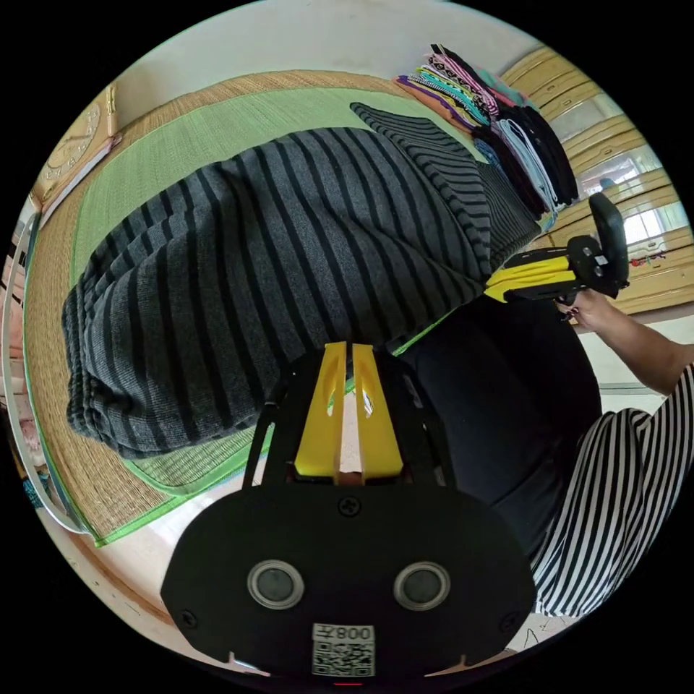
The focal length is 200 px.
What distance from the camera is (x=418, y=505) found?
1.82 inches

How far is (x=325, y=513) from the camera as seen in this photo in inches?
1.78

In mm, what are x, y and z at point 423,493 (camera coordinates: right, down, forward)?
(21, 41, 49)

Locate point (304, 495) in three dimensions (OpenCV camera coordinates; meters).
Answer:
(-0.013, 0.041, 0.049)

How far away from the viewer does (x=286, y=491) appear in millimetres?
50

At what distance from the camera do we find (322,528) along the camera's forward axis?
4.2 cm

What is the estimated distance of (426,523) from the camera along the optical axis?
0.042 m

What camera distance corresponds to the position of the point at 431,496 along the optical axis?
4.8 centimetres

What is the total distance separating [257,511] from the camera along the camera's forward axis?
0.043 metres

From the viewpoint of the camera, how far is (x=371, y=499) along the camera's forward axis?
0.160 ft

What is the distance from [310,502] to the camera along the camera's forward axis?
4.8cm
